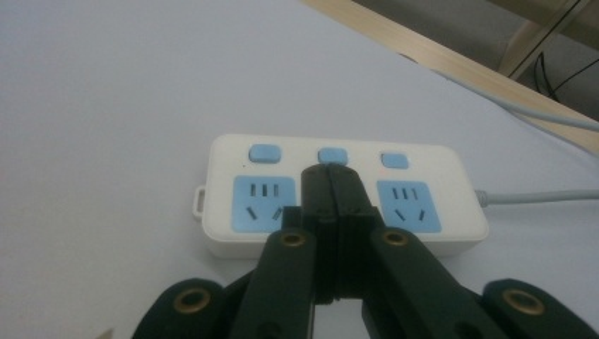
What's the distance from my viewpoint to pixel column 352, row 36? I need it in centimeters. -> ~33 cm
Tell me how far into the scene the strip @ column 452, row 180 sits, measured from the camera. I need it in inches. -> ~8 in
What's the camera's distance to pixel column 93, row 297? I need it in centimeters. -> ~15 cm
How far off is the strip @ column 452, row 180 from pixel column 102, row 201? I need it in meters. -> ~0.22 m
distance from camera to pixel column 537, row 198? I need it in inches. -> ~8 in
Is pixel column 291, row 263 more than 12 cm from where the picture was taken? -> no
